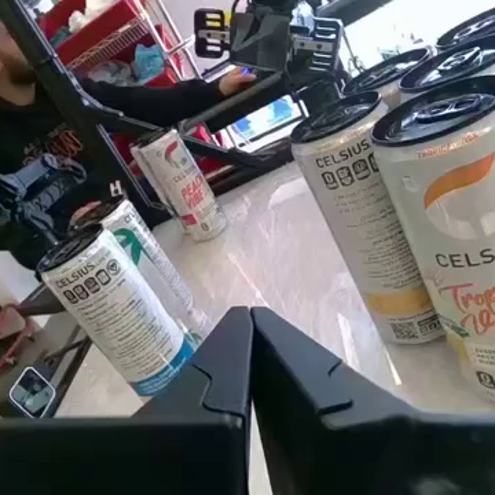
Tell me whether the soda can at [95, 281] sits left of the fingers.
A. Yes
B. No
A
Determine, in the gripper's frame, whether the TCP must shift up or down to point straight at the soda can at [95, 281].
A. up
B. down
B
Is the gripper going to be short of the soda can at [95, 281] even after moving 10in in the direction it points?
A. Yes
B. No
B
